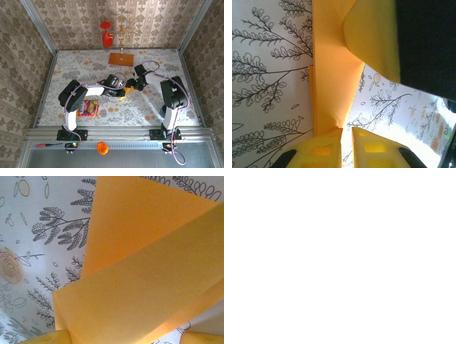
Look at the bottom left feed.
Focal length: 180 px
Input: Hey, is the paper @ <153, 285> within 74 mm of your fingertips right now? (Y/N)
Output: Y
